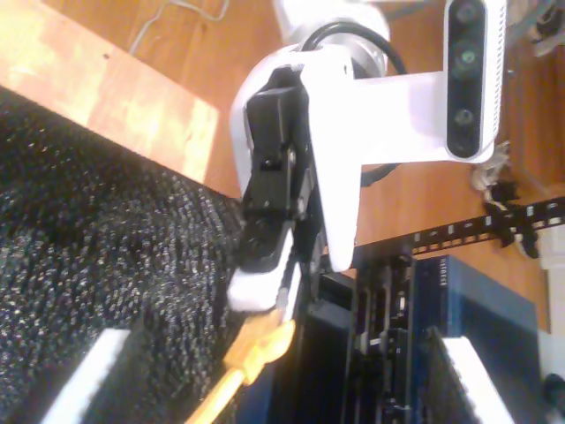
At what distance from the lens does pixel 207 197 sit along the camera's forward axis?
66.8cm

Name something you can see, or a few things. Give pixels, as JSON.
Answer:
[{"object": "cable", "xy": [237, 372]}]

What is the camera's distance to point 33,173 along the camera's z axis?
529mm

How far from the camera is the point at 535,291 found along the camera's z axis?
10.976ft

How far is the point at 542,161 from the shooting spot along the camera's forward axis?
3.470 m

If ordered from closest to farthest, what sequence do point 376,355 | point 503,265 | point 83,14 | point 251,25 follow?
point 376,355 → point 83,14 → point 251,25 → point 503,265

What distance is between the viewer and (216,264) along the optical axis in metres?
0.657

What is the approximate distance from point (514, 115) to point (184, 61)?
2.252 metres

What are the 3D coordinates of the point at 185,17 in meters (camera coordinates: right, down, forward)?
(-0.376, -0.702, 1.968)

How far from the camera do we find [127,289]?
574 millimetres

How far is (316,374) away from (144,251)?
26.4cm

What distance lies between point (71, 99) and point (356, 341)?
0.461 meters

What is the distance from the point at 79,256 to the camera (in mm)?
545

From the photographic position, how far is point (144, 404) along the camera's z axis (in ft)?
1.855

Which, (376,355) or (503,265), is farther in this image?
(503,265)

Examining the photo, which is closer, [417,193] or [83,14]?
[83,14]

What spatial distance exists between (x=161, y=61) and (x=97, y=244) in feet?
4.667

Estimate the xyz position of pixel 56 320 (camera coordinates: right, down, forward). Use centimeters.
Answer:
(-22.3, 10.5, 51.9)
